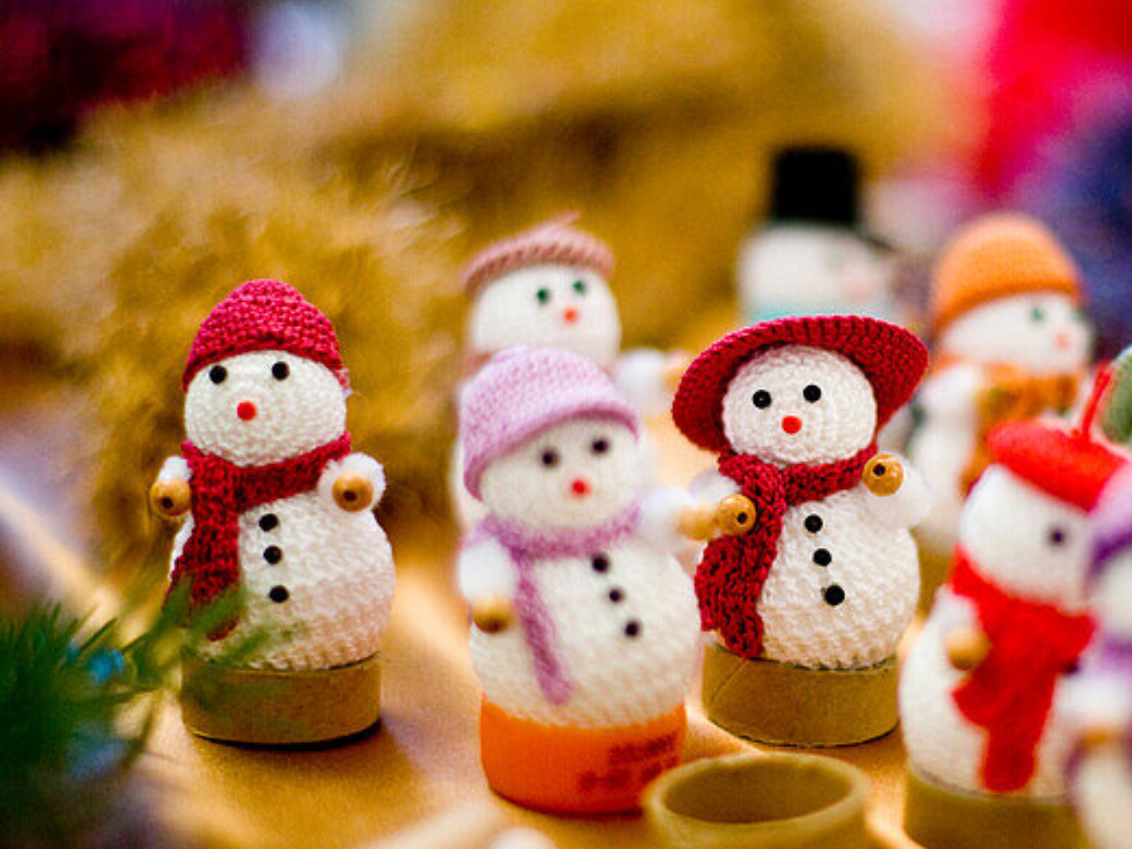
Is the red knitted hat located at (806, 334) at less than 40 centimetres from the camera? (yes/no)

No

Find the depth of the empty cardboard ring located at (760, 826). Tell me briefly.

Depth: 51.2 centimetres.

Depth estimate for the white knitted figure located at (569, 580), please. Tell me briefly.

52.9 centimetres or so.

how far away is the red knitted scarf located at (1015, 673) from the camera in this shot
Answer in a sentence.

It's roughly 50.3 centimetres from the lens.

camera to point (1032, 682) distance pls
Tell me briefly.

Around 50.4 centimetres.

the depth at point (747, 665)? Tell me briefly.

Somewhere near 57.9 centimetres.

